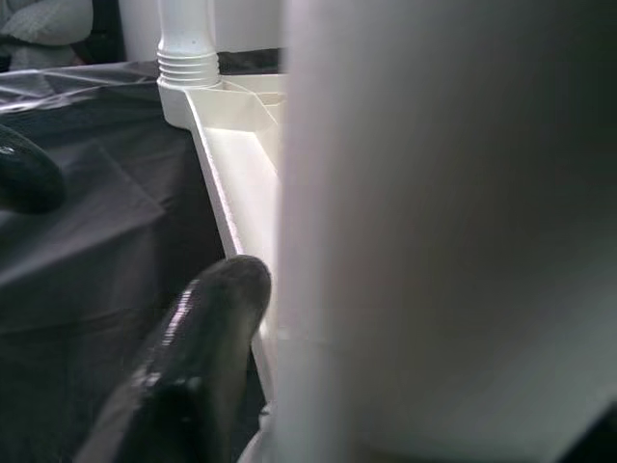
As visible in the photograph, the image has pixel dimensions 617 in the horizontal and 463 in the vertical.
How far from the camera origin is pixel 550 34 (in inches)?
2.41

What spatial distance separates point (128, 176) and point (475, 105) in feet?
0.87

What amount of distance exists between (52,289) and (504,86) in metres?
0.20

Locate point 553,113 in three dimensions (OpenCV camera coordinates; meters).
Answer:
(0.039, -0.018, 0.062)

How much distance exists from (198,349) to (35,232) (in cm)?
19.9

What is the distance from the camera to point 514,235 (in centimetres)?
6.5

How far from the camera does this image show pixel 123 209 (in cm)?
24.4

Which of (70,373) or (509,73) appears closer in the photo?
(509,73)

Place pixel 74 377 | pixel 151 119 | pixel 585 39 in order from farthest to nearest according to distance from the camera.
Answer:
pixel 151 119, pixel 74 377, pixel 585 39

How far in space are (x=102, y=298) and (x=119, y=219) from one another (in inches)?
2.68

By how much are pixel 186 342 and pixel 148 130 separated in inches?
12.46

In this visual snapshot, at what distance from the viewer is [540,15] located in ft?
0.20

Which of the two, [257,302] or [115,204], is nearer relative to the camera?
[257,302]

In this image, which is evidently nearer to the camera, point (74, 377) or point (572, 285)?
point (572, 285)

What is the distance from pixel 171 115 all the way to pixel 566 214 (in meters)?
0.33

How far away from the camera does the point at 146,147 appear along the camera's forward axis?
316 millimetres

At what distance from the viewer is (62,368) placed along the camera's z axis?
0.476ft

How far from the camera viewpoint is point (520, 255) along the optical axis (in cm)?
6.5

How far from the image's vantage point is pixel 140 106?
36.8 centimetres

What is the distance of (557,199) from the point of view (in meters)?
0.06

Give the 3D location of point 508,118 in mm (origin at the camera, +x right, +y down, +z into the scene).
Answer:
(33, -18, 65)

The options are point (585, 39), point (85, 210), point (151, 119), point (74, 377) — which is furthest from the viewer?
point (151, 119)

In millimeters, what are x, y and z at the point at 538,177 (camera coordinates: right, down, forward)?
(37, -8, 63)
